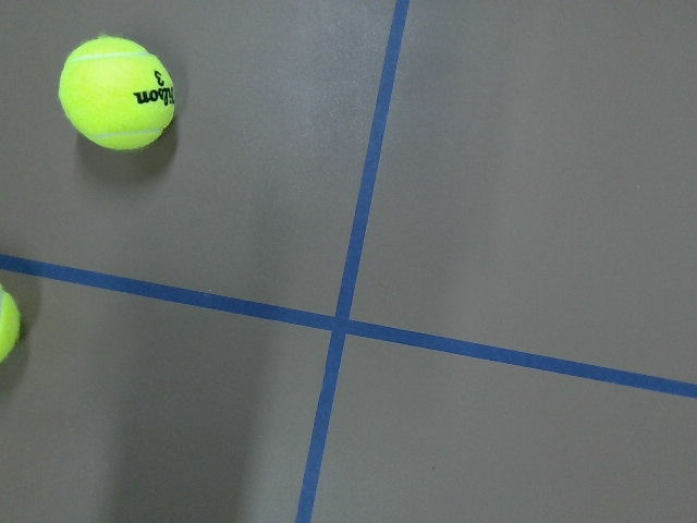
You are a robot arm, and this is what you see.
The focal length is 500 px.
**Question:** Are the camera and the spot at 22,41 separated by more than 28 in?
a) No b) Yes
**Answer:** a)

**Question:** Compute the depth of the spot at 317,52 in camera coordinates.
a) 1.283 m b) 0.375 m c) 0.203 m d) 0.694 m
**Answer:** b)

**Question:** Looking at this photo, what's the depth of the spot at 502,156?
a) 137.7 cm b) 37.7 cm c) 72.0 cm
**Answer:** b)

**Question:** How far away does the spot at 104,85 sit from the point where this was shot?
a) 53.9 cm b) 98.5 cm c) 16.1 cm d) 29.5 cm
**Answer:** d)

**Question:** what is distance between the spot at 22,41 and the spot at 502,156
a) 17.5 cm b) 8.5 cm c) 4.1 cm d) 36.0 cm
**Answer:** d)

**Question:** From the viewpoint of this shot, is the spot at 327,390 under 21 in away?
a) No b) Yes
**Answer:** b)

